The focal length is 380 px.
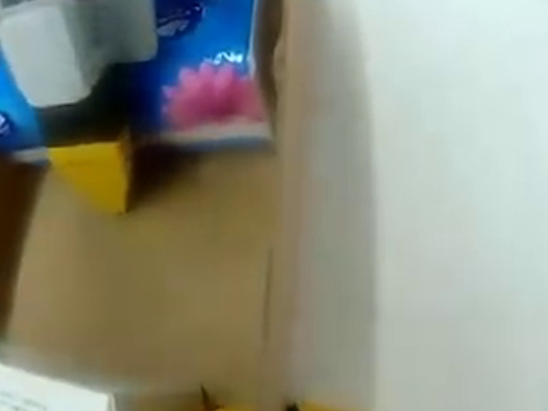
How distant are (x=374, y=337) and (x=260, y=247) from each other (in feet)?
0.18

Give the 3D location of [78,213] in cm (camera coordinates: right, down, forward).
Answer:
(-9.1, 0.2, 16.1)

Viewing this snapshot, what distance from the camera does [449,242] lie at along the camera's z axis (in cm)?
13.8

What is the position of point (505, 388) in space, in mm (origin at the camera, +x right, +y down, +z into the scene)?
(87, 66, 111)

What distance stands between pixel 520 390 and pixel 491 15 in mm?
208

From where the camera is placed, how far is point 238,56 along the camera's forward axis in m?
0.11

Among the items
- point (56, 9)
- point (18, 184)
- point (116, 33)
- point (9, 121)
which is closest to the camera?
point (56, 9)

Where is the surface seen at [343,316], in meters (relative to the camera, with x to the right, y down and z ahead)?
(0.025, 0.040, 0.133)

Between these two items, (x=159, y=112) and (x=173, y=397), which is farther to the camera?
(x=159, y=112)

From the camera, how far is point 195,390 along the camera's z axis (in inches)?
4.61

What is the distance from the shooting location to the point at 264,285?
136 millimetres

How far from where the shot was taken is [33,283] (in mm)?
151

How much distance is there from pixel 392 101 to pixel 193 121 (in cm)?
9.5

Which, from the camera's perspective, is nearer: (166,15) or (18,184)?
(166,15)

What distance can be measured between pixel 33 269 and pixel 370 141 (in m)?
0.17

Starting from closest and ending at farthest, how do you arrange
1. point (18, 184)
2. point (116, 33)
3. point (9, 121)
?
point (116, 33), point (9, 121), point (18, 184)

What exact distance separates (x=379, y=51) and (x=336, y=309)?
132 millimetres

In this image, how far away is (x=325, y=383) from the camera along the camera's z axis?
12.4cm

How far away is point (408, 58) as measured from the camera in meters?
0.18

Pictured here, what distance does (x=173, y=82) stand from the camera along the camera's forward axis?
0.12m

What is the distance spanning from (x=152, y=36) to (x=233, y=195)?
0.07 metres

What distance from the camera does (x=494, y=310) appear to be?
0.407ft

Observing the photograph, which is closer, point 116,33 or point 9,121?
point 116,33
